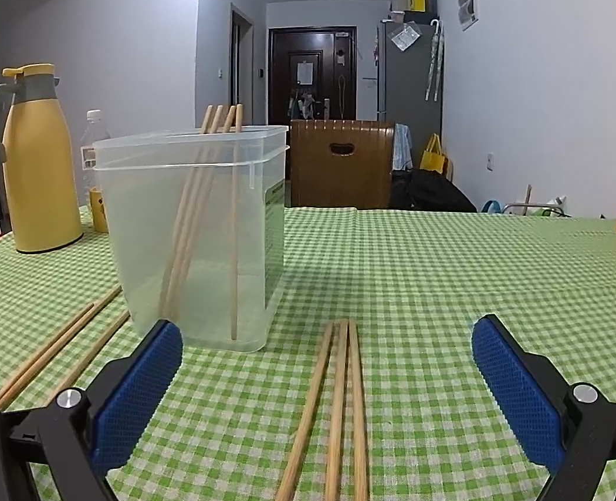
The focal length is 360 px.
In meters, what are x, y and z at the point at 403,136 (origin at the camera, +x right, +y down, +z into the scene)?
(0.725, -0.856, 2.578)

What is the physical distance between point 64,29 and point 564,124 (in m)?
3.932

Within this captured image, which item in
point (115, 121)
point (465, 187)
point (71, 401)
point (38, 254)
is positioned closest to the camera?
point (71, 401)

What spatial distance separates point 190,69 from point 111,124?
879mm

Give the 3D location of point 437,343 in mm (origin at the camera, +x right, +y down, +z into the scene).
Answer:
(113, 84, 300)

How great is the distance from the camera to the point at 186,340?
303mm

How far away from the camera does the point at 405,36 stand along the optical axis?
2.596 m

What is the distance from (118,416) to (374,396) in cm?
20.7

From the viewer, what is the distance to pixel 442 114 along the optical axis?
2782mm

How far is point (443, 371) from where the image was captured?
26.3 centimetres

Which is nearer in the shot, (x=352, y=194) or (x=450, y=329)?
(x=450, y=329)

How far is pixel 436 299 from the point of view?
370mm

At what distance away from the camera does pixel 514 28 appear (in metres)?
1.229

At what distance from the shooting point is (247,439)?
0.686 feet

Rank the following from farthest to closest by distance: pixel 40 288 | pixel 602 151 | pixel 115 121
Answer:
pixel 115 121, pixel 602 151, pixel 40 288

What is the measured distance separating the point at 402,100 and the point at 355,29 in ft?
6.812

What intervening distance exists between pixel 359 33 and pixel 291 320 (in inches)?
188.80

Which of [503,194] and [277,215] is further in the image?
[503,194]

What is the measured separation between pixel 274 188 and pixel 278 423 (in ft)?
0.612

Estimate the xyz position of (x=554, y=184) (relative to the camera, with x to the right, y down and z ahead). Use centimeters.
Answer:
(89.7, -22.2, 108.5)

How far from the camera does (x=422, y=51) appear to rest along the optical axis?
2.622 metres

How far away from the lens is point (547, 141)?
43.57 inches

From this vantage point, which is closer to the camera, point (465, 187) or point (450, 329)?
point (450, 329)
